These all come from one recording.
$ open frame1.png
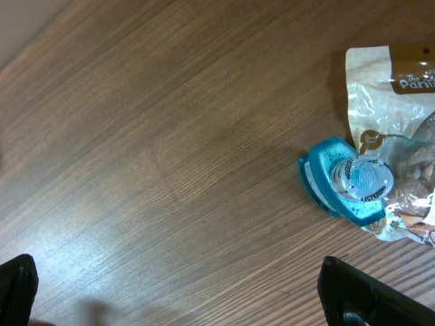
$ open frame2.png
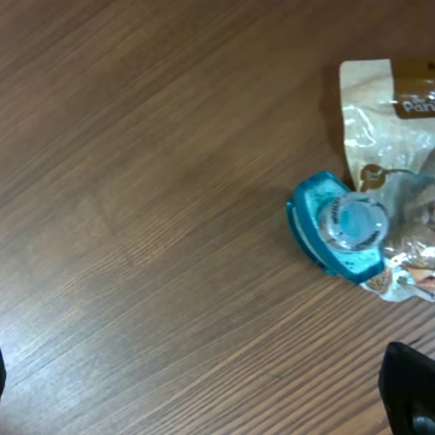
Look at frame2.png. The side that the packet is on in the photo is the right.
